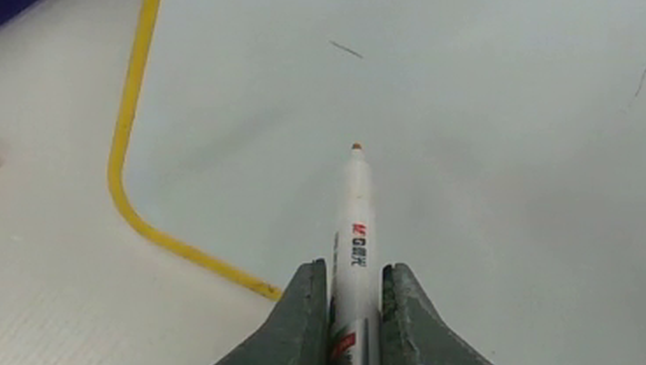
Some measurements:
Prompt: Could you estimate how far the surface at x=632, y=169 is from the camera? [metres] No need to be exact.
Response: 0.24 m

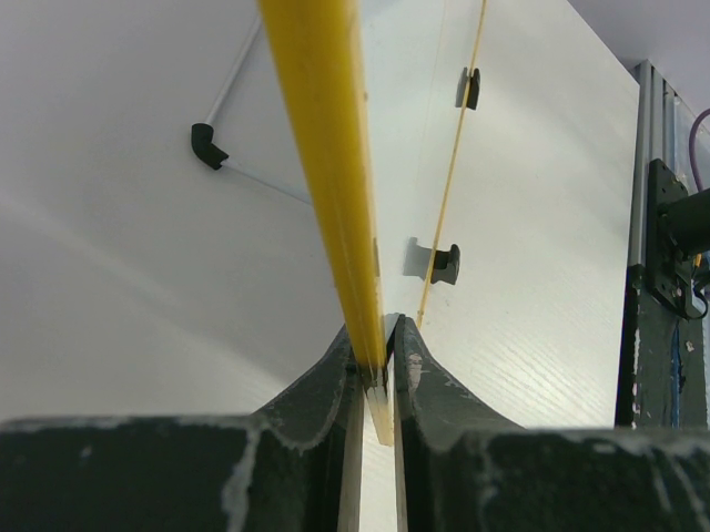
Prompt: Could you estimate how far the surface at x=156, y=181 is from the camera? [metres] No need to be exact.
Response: 0.24 m

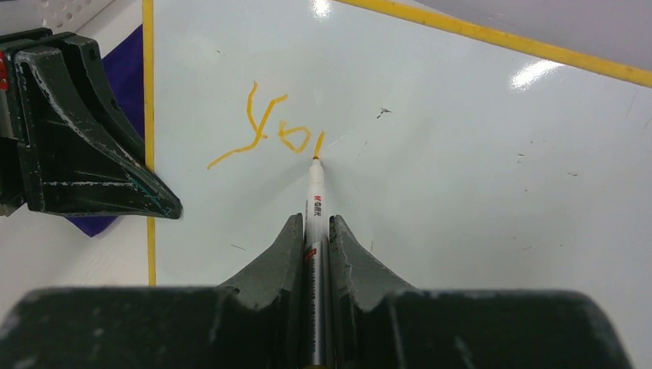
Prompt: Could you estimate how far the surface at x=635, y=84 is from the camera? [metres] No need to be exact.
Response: 0.16 m

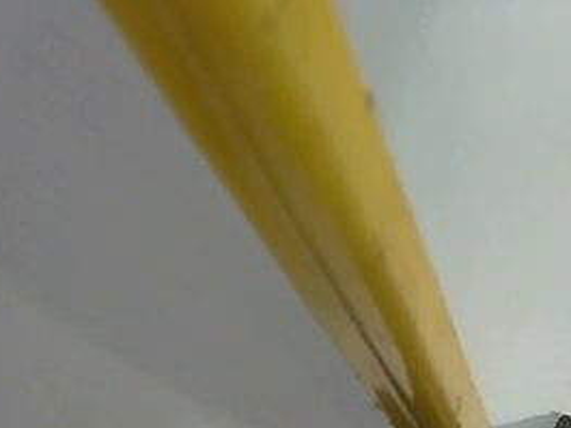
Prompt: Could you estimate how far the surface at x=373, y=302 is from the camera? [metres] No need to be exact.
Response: 0.07 m

